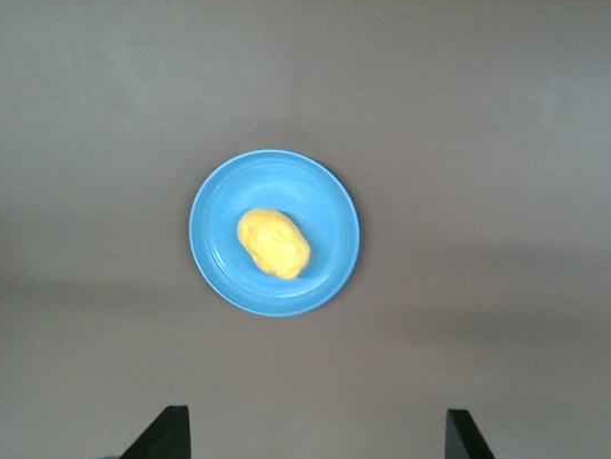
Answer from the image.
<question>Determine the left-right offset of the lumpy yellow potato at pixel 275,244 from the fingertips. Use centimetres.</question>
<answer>6.8 cm to the left</answer>
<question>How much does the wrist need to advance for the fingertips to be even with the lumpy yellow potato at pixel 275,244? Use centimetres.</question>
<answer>around 32.3 cm</answer>
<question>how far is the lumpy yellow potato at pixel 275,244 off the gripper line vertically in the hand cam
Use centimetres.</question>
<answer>4.0 cm up</answer>
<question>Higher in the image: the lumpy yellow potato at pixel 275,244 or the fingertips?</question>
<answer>the lumpy yellow potato at pixel 275,244</answer>
